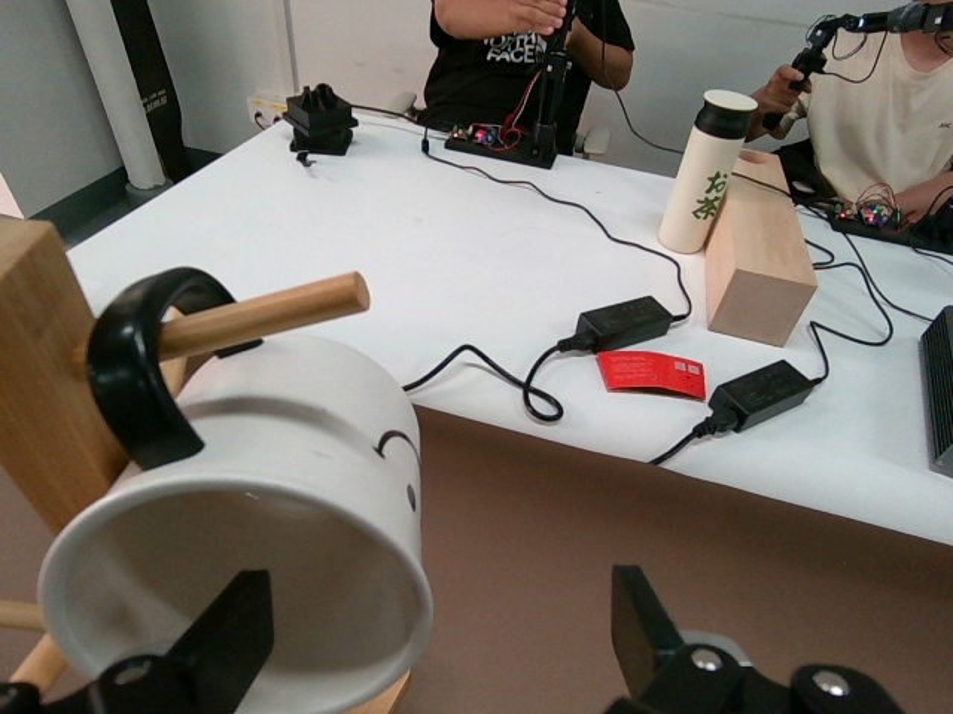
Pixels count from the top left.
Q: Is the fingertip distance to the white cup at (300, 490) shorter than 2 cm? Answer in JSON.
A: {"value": false}
